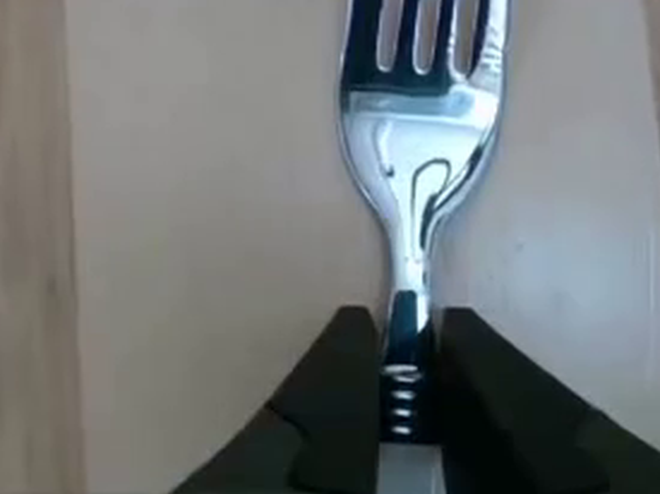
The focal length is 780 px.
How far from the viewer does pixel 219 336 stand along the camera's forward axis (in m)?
0.09

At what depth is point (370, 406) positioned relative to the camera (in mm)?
78

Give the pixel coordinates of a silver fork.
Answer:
(416,137)

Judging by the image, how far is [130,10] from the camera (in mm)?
87

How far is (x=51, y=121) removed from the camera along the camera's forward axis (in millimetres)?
87

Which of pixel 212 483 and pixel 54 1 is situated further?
pixel 54 1

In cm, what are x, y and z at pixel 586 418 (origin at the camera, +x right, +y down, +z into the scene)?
(2.4, 1.6, 7.4)

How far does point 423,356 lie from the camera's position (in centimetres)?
8.8

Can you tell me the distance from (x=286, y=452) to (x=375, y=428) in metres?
0.01

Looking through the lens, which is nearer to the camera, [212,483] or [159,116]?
[212,483]

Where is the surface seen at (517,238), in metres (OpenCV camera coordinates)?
(0.021, -0.001, 0.086)

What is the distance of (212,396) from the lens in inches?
3.53

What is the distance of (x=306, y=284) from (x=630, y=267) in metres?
0.04

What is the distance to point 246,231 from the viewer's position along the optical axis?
0.09 metres

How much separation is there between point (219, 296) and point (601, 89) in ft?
0.16

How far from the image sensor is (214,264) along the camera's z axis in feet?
0.29

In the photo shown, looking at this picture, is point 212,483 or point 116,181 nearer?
point 212,483
